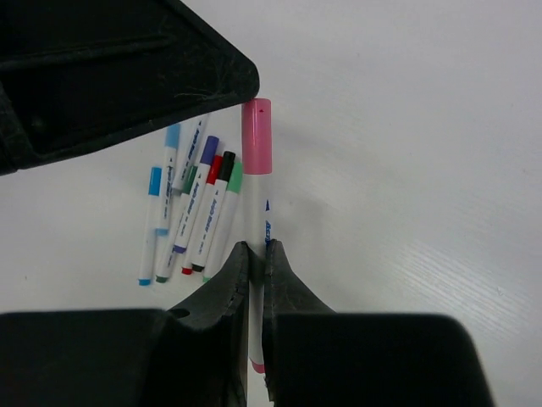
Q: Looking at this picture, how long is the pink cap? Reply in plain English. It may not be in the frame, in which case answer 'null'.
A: In real life, the pink cap is about 2.9 centimetres long.
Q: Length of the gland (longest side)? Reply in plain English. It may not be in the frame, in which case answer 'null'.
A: null
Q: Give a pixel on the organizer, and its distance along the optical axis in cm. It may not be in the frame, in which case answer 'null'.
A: null
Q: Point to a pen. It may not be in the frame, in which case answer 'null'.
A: (257, 216)
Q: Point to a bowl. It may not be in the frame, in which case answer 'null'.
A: null
